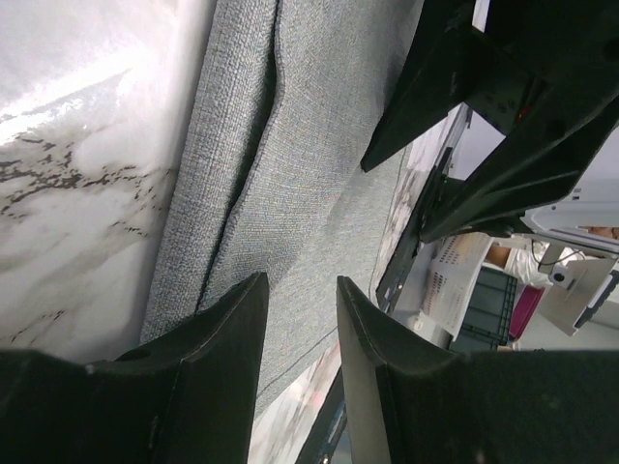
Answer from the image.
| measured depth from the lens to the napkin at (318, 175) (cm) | 17.6 |
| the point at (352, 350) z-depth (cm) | 7.6 |
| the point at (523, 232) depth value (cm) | 52.0 |
